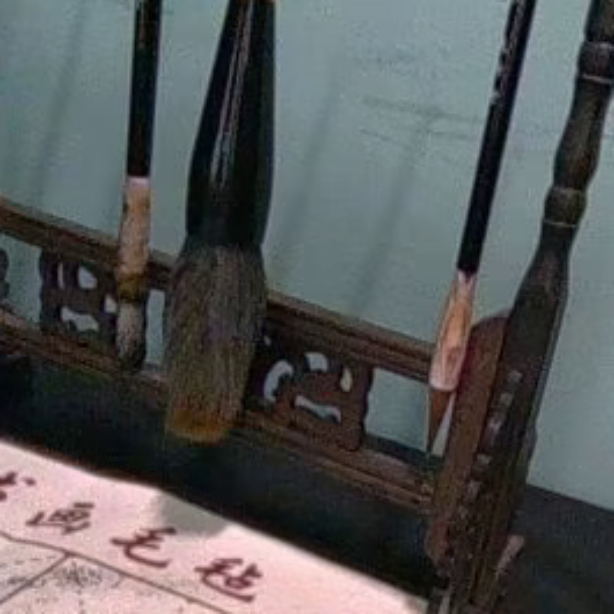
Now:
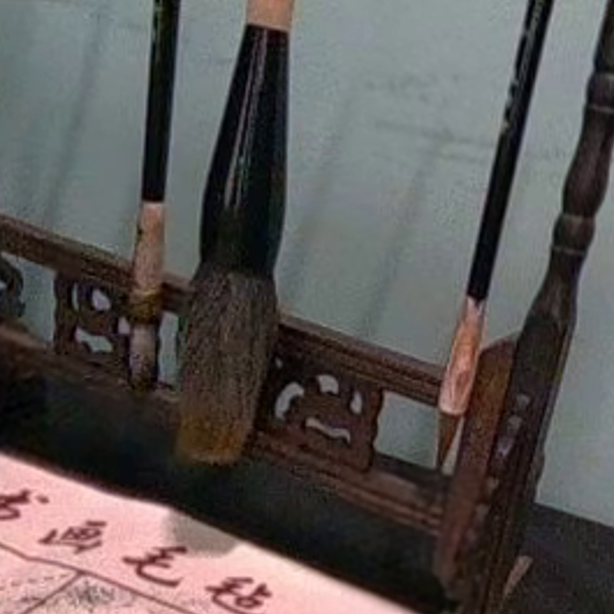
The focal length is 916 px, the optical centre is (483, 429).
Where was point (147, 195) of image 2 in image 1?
[132, 170]
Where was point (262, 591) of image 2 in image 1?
[252, 572]
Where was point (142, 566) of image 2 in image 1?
[130, 547]
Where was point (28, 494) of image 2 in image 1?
[15, 476]
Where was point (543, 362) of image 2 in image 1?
[534, 337]
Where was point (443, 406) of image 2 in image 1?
[434, 383]
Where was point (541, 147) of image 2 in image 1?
[531, 120]
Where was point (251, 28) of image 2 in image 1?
out of view
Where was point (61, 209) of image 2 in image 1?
[47, 187]
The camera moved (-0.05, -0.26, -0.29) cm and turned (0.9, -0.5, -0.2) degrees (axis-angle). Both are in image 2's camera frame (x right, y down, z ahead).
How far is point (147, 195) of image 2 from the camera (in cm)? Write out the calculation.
Match in image 1: (132, 170)
Lens distortion: small
Corrected for the turn = (132, 170) rotated by (-0.9, 0.5, 0.2) degrees = (143, 185)
Disparity in y = 185 - 195 = -10 px
Pixels from centre = 185 - 429 = -244 px
Depth = (focal length * move down - pixels from centre * move ahead) / disparity = (916 * (-0.26) - (-244) * (-0.29)) / (-10) = (-238.16 - 70.76) / (-10) = -308.92 / (-10) = 30.9 cm
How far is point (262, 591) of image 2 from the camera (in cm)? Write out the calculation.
Match in image 1: (252, 572)
Lens distortion: small
Corrected for the turn = (252, 572) rotated by (-0.9, 0.5, 0.2) degrees = (259, 586)
Disparity in y = 586 - 591 = -5 px, too small to triangulate
Depth by eye ~ 34.1 cm
